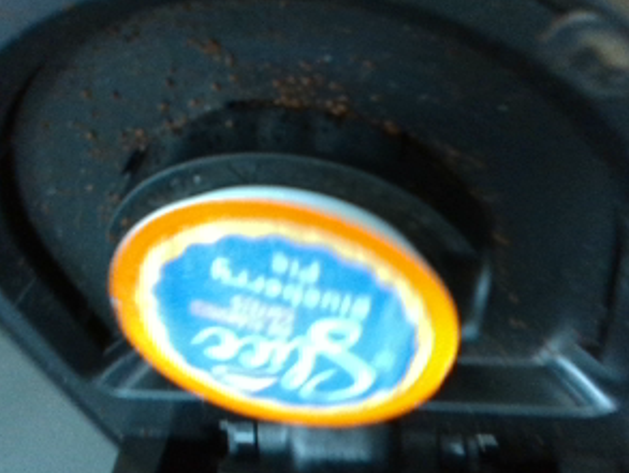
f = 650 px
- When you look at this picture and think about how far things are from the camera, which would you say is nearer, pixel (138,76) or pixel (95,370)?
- Pixel (138,76)
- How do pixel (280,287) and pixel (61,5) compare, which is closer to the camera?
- Pixel (61,5)
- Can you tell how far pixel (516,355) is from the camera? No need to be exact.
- 12 cm
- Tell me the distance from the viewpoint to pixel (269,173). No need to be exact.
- 8 cm
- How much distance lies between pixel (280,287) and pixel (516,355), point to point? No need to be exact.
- 5 cm
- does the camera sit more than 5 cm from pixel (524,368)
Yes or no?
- Yes
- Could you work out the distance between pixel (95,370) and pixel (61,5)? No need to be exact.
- 9 cm
